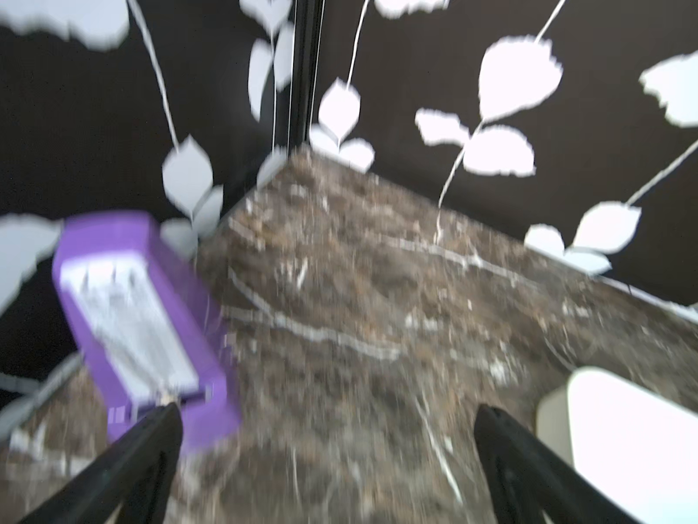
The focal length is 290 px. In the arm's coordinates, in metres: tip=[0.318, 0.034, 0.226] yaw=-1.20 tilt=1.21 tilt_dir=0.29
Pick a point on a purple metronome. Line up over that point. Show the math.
Purple metronome: pixel (141, 318)
Going straight down, the gripper lands at: (288, 492)
Error right in the image: about -0.093 m
Error up in the image: about 0.054 m
Image right, in the arm's axes = (cos(yaw), sin(yaw)) = (cos(-1.20), sin(-1.20)) = (0.362, -0.932)
Image up, in the arm's axes = (-sin(yaw), cos(yaw)) = (0.932, 0.362)
Move = error right * image right + error up * image up = -0.093 * (0.362, -0.932) + 0.054 * (0.932, 0.362) = (0.017, 0.106) m
Goal = tip + move = (0.318, 0.034) + (0.017, 0.106) = (0.335, 0.140) m
Distance to move = sqrt(0.017^2 + 0.106^2) = 0.107 m
Lined up before moving (within 0.02 m)? 0.107 >= 0.02, so no
